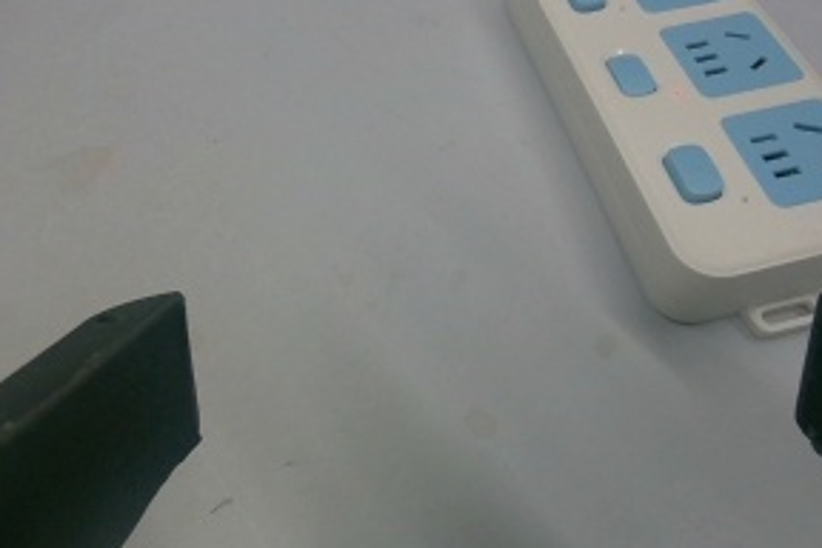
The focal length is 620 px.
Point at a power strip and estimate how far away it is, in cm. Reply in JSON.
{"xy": [703, 118], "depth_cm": 18.2}
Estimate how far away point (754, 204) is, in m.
0.165
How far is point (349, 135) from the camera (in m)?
0.224
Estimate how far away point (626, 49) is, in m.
0.199
